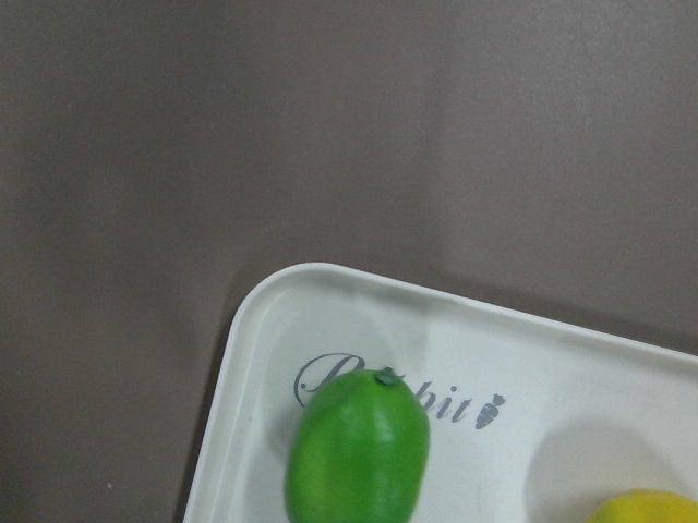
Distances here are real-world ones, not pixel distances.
Can you measure pixel [493, 182] to pixel [240, 418]?
Answer: around 14.6 centimeters
Range to pixel [680, 162]?
Answer: around 21.6 centimeters
how far away is pixel [680, 162] from pixel [456, 119]
Answer: around 9.8 centimeters
How far is pixel [120, 178] from where the picture was taken?
Answer: around 20.9 centimeters
Are the camera and pixel [190, 221] less than 40 centimeters apart?
Answer: yes
